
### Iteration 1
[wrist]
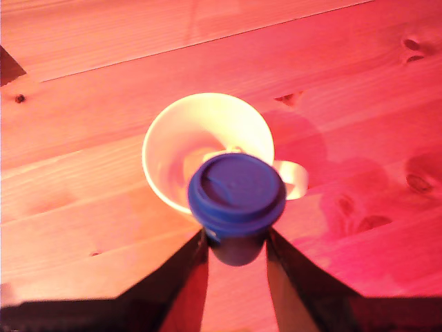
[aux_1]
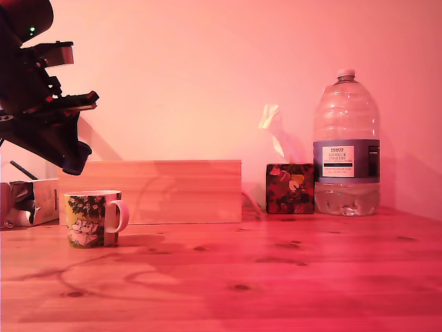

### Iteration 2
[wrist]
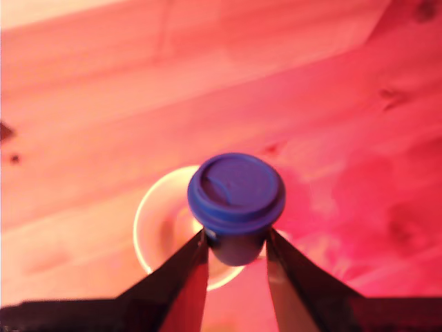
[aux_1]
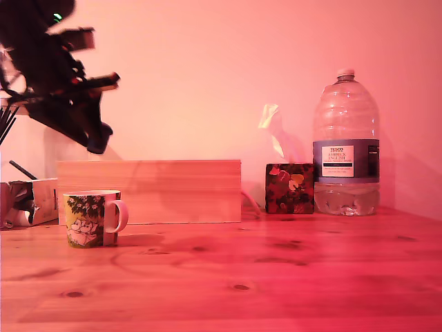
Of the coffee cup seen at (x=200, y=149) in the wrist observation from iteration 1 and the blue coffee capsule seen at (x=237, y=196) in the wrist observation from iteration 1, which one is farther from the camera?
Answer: It would be the coffee cup.
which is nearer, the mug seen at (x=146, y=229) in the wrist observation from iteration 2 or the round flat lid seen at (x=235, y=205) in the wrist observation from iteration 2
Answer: Should be the round flat lid.
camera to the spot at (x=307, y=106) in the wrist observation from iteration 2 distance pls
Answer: About 321 mm.
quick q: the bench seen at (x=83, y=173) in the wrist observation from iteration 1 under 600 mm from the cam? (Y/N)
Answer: Y.
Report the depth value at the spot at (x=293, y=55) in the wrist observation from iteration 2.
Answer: It's roughly 334 mm from the lens.
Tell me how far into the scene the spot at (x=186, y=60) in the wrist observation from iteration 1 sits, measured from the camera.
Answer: About 306 mm.
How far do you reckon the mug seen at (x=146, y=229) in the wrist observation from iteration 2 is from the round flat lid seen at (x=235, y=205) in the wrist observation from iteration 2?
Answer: ~139 mm
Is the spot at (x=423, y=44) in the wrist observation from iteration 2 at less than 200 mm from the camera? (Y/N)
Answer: N.
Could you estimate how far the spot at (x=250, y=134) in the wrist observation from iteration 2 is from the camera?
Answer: It's about 310 mm away.
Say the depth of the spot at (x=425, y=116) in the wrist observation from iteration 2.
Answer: It's roughly 319 mm from the lens.
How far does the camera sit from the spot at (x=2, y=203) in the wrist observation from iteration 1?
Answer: I'd estimate 257 mm.
